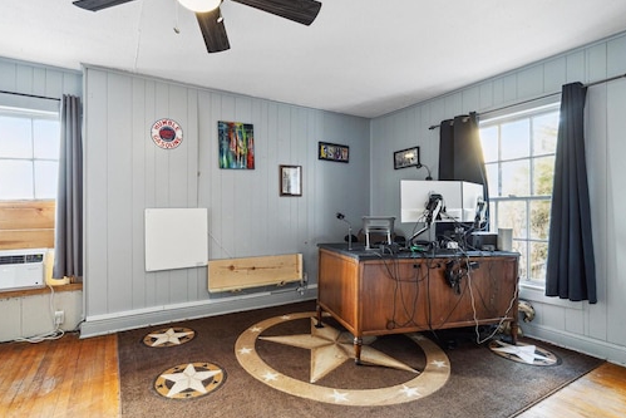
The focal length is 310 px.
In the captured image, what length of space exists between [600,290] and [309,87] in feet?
10.3

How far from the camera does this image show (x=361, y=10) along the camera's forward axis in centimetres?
219

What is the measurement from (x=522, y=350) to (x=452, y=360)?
69cm

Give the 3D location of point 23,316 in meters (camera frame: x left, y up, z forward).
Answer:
(2.59, -0.96, 2.54)

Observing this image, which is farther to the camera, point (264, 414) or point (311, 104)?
point (311, 104)

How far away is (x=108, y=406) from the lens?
174 cm

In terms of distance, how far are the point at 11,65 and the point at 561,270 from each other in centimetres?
503

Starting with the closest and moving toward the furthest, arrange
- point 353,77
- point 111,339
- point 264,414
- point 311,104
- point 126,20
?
point 264,414
point 126,20
point 111,339
point 353,77
point 311,104

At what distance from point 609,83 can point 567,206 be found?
3.23 ft

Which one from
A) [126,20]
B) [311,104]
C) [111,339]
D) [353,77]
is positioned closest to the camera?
[126,20]

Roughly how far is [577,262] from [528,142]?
120cm

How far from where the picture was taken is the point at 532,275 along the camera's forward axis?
10.4ft

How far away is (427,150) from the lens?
4003mm

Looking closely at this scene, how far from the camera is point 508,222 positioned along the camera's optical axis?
3.37m

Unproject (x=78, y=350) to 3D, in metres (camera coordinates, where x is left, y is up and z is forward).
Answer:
(1.97, -1.19, 2.42)

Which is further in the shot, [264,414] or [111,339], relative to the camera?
[111,339]

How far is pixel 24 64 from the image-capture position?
264 centimetres

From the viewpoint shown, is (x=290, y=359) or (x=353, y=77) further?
(x=353, y=77)

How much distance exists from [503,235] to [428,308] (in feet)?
3.39

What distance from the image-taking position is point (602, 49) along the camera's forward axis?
8.97 ft

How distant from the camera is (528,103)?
313 cm

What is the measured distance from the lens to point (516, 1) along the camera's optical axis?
217 cm

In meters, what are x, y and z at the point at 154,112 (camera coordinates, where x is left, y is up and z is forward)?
(1.64, 0.99, 3.10)
